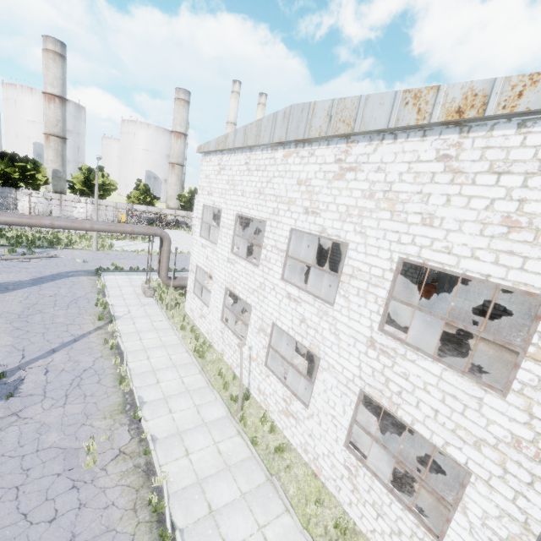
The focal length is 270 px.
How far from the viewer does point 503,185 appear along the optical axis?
5.32 metres

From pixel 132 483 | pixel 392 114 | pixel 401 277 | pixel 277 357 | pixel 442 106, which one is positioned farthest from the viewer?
pixel 401 277

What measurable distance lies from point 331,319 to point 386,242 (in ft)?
9.96

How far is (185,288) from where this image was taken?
23016 millimetres

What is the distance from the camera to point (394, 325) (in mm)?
11195

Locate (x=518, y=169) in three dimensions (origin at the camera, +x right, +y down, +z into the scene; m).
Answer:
(4.71, -1.92, 5.14)

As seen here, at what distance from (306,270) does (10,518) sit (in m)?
16.2

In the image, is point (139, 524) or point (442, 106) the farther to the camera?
point (139, 524)

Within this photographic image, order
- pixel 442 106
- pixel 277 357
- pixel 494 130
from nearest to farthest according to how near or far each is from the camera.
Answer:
pixel 494 130, pixel 442 106, pixel 277 357

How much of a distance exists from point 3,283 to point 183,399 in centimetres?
1747

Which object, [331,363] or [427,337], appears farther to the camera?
[427,337]

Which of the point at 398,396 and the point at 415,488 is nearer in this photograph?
the point at 398,396

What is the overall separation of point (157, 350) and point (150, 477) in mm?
7105

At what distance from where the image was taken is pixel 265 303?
38.6 ft

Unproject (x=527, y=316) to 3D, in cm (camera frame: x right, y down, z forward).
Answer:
(1129, 202, 1187)

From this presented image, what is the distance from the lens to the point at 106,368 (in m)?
12.6

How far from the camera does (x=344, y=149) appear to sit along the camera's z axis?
841cm

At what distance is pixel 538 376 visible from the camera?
4.91 metres

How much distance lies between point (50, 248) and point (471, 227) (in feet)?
120

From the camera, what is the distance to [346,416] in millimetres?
8328

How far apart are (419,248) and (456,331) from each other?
767cm

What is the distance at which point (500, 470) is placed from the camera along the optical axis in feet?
17.5

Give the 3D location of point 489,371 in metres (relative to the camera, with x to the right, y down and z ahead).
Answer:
(7.06, 3.25, 8.70)
